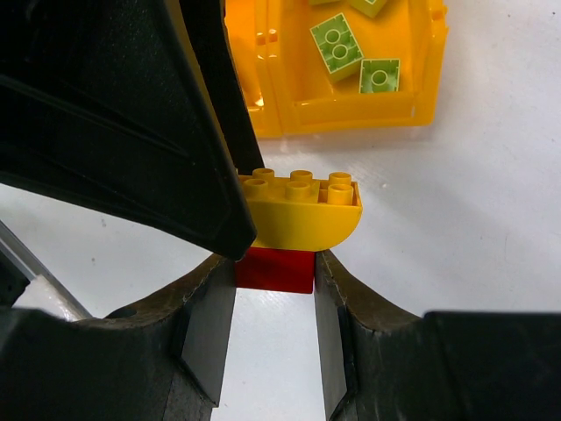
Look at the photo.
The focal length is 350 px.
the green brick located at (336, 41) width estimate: 0.031m.
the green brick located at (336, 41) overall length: 0.052m.
